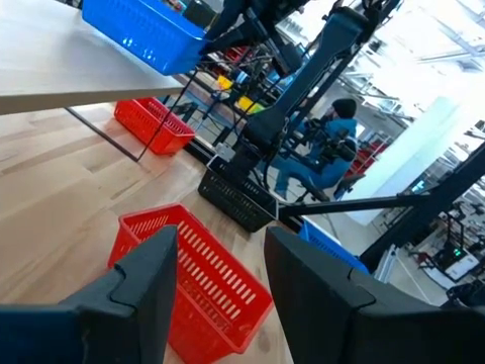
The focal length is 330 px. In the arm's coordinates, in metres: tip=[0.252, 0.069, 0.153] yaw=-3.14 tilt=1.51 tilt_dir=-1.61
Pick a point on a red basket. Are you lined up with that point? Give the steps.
Red basket: at (205, 265)
Going straight down, the gripper lands: below the picture
Gap right in the picture ≈ 0.095 m
Gap up in the picture ≈ 0.213 m
Picture right, in the arm's axes = (cos(yaw), sin(yaw)) = (cos(-3.14), sin(-3.14)) = (-1.000, -0.002)
Picture up, in the arm's axes = (-sin(yaw), cos(yaw)) = (0.002, -1.000)
Move = gap right × picture right + gap up × picture up = 0.095 × (-1.000, -0.002) + 0.213 × (0.002, -1.000) = (-0.095, -0.213) m
New position = tip + move = (0.252, 0.069) + (-0.095, -0.213) = (0.157, -0.144) m
Length of the move = √((-0.095)² + (-0.213)²) = 0.233 m
Lined up (within 0.02 m)? 0.233 ≥ 0.02, so no
